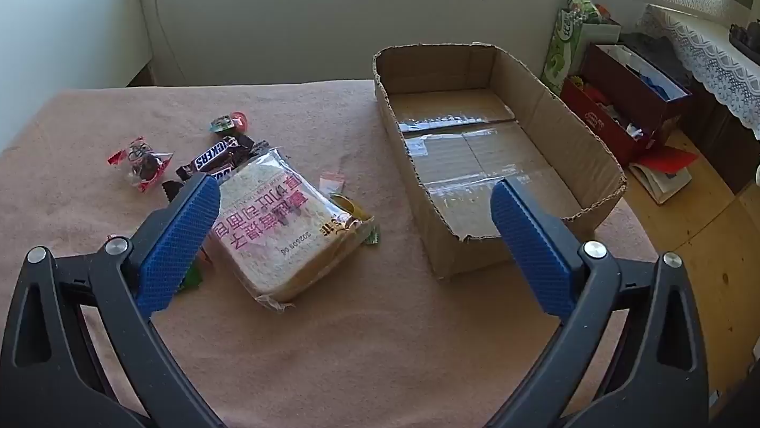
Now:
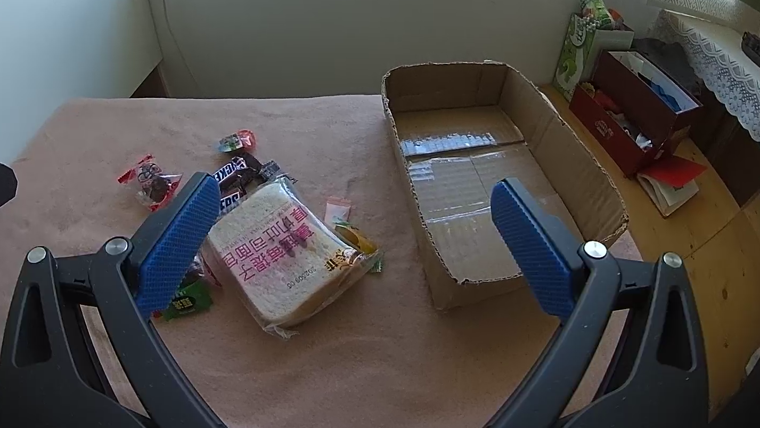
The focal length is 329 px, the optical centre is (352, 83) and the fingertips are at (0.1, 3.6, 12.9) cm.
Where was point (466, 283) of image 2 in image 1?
[468, 239]
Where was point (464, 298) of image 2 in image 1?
[467, 259]
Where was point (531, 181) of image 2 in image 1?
[525, 157]
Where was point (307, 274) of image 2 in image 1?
[301, 240]
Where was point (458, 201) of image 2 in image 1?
[453, 174]
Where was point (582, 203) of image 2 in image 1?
[578, 174]
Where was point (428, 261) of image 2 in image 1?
[427, 227]
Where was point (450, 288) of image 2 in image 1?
[452, 249]
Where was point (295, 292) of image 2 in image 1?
[289, 261]
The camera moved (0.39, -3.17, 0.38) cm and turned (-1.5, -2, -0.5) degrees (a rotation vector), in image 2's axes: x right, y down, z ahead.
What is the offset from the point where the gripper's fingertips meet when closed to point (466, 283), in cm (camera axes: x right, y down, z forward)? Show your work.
Match in image 1: (468, 239)
Lens distortion: too large to triangulate
Estimated depth ≈ 15.6 cm
Right of the camera ≈ 6.6 cm
Down from the camera ≈ 11.5 cm
From the fingertips = (right, down, depth) - fingertips = (6.6, 11.5, 15.6) - (0.1, 3.6, 12.9) = (6.5, 7.9, 2.7) cm
Between the fingers? no
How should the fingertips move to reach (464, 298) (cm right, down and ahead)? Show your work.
Match in image 1: (467, 259)
Lens distortion: too large to triangulate
Estimated depth ≈ 17.0 cm
Right of the camera ≈ 7.2 cm
Down from the camera ≈ 13.8 cm
From the fingertips = (right, down, depth) - fingertips = (7.2, 13.8, 17.0) - (0.1, 3.6, 12.9) = (7.1, 10.2, 4.1) cm
Between the fingers? no
